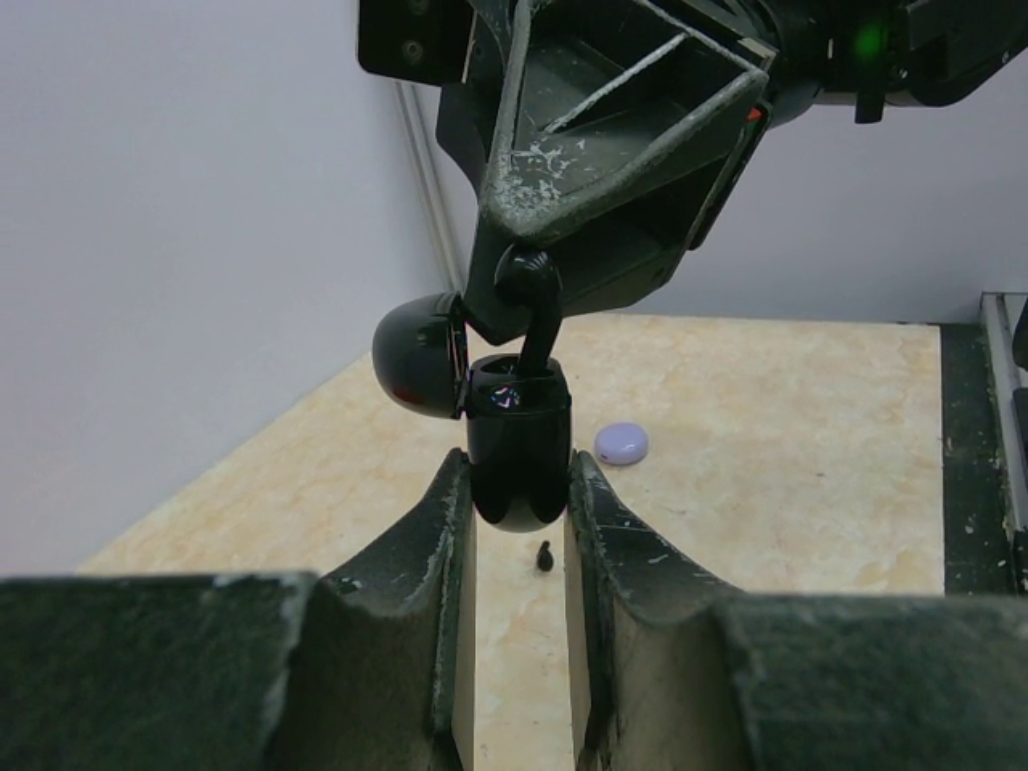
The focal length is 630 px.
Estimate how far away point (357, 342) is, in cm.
89.7
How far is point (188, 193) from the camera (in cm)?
66.4
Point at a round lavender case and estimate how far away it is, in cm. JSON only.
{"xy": [622, 442], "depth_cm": 57.2}
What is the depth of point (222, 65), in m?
0.679
